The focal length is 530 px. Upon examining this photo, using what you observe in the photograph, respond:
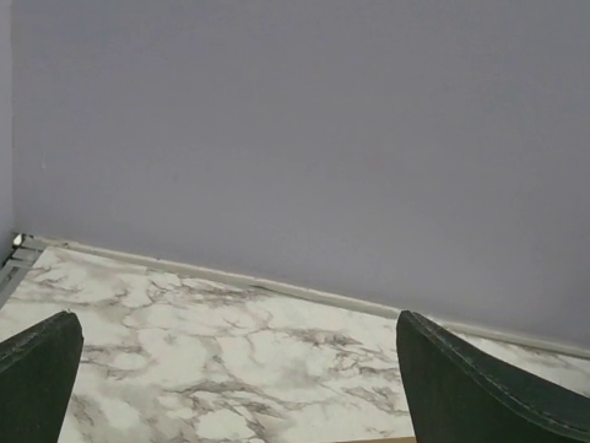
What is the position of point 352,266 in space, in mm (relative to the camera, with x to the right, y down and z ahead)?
(83, 67, 781)

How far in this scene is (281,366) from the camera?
616 mm

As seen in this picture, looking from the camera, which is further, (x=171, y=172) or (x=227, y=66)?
(x=171, y=172)

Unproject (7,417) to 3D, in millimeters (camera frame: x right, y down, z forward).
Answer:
(-57, 39, 99)

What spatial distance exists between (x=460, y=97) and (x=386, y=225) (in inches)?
7.49

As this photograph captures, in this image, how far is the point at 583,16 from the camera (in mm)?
639

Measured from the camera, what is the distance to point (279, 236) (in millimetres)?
753

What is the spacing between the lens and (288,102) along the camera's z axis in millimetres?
667

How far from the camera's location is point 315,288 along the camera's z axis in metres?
0.792

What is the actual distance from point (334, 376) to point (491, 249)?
312mm

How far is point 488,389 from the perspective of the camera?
9.2 centimetres

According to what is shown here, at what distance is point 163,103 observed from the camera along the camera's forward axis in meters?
0.662

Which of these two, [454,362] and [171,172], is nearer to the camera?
[454,362]

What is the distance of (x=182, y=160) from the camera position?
696mm

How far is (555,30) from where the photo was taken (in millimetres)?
644

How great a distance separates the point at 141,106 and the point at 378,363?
0.439m

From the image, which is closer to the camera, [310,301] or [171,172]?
[171,172]

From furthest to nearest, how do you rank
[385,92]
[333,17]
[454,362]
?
[385,92]
[333,17]
[454,362]

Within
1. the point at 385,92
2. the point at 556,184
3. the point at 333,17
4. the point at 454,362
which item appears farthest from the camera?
the point at 556,184

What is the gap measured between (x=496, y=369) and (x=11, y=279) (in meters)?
0.669

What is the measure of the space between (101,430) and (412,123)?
1.649 ft

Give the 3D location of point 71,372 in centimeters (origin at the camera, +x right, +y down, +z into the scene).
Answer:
(-6.0, 4.1, 13.7)

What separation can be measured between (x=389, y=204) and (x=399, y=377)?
0.230 metres
